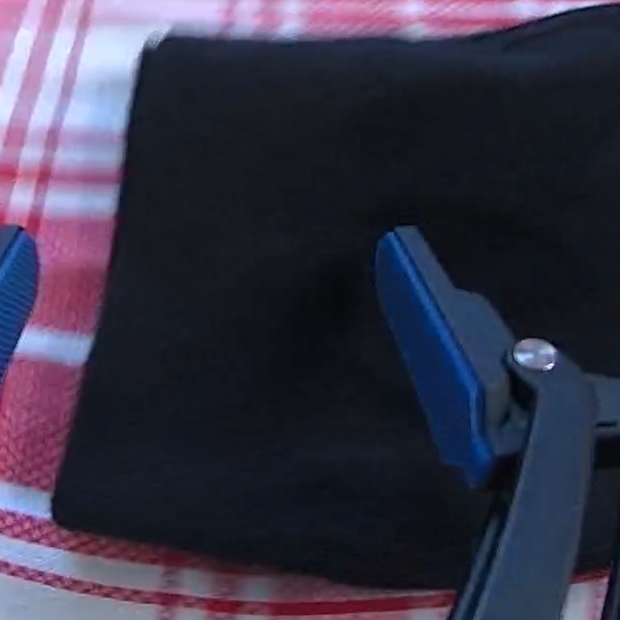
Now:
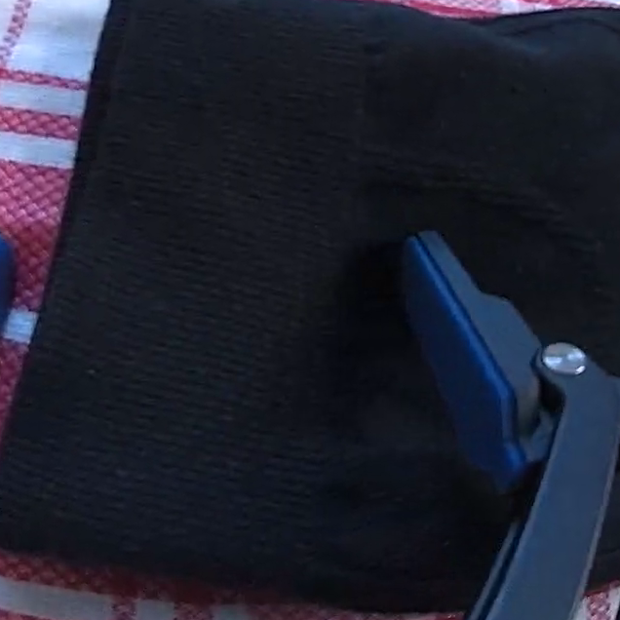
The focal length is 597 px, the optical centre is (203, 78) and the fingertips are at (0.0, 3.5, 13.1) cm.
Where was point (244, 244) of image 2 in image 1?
[252, 276]
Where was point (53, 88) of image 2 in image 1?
[100, 143]
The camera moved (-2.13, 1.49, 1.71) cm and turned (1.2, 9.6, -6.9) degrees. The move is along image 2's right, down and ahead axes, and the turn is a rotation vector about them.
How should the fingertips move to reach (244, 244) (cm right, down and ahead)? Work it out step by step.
Same point in image 1: (252, 276)
Lens distortion: small
With the camera's turn undone = (252, 276) rotated by (-1.2, -9.6, 6.9) degrees = (127, 289)
Parallax in x = 127 - 244 = -117 px
Pixels from centre = 127 - 203 = -76 px
Depth = (focal length * move right - pixels from centre * move ahead) / parallax = (597 * (-2.13) - (-76) * 1.71) / (-117) = (-1271.61 - (-129.96)) / (-117) = -1141.65 / (-117) = 9.8 cm
Right of the camera = (x - centre x) * depth / focal length = (244 - 203) * 9.8 / 597 = 0.7 cm
Down from the camera = (y - centre y) * depth / focal length = (244 - 78) * 9.8 / 597 = 2.7 cm
From the fingertips = (right, down, depth) - fingertips = (0.7, 2.7, 9.8) - (0.0, 3.5, 13.1) = (0.7, -0.8, -3.3) cm
Would the fingertips close on that exact spot? maybe
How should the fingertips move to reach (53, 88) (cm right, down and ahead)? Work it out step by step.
Same point in image 1: (100, 143)
Lens distortion: small
With the camera's turn undone = (100, 143) rotated by (-1.2, -9.6, 6.9) degrees = (-16, 139)
Parallax in x = -16 - 53 = -69 px
Pixels from centre = -16 - 203 = -219 px
Depth = (focal length * move right - pixels from centre * move ahead) / parallax = (597 * (-2.13) - (-219) * 1.71) / (-69) = (-1271.61 - (-374.49)) / (-69) = -897.12 / (-69) = 13.0 cm
Right of the camera = (x - centre x) * depth / focal length = (53 - 203) * 13.0 / 597 = -3.3 cm
Down from the camera = (y - centre y) * depth / focal length = (88 - 78) * 13.0 / 597 = 0.2 cm
From the fingertips = (right, down, depth) - fingertips = (-3.3, 0.2, 13.0) - (0.0, 3.5, 13.1) = (-3.3, -3.3, -0.1) cm
Would the fingertips close on that exact spot? no
